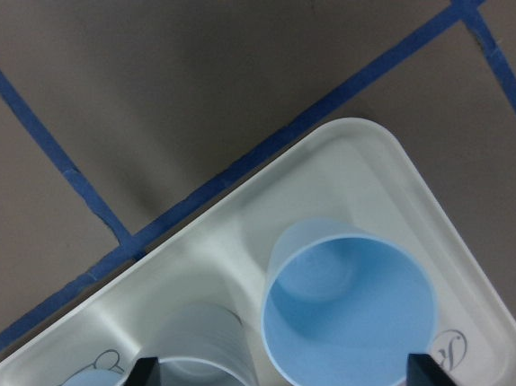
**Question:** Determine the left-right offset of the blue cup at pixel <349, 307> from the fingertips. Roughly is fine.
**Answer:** Right by 5 centimeters.

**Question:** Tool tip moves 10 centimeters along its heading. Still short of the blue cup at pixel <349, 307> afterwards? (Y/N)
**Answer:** N.

